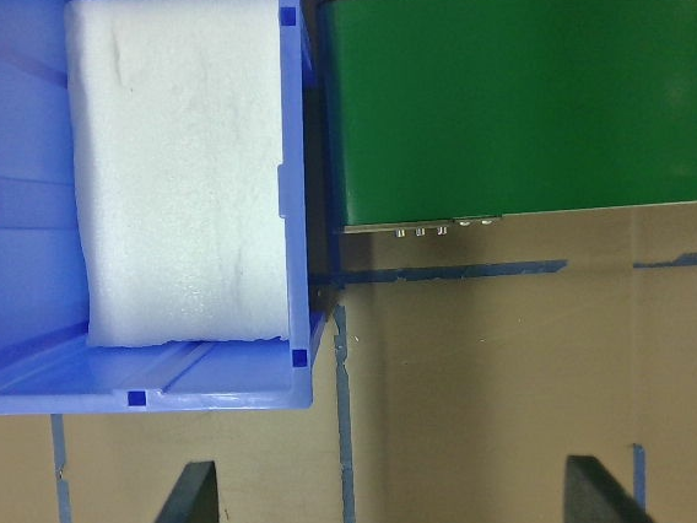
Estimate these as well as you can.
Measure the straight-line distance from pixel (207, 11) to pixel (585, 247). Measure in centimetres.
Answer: They're about 33.8 centimetres apart.
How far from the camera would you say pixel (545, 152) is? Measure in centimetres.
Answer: The depth is 38.1 centimetres.
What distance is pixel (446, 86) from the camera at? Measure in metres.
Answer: About 0.380 metres.
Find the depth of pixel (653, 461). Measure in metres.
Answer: Looks like 0.459 metres.
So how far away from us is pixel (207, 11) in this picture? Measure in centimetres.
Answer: It's about 42.0 centimetres away.
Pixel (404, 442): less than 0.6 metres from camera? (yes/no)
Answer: Yes.
